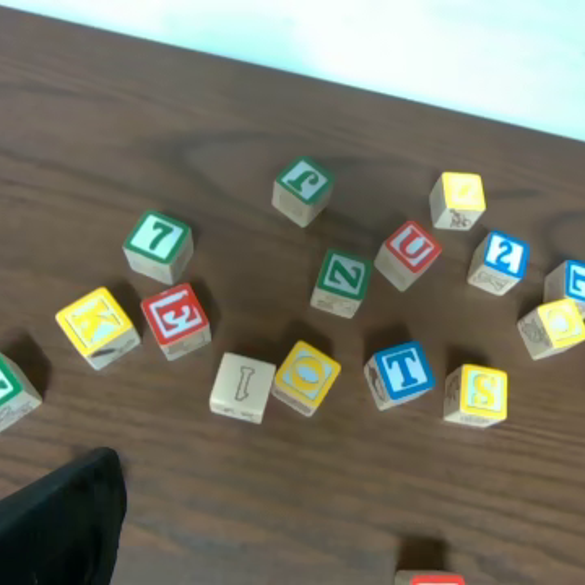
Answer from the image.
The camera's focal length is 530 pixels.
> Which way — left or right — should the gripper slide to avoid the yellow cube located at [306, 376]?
right
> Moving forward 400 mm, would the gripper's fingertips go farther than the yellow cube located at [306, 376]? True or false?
true
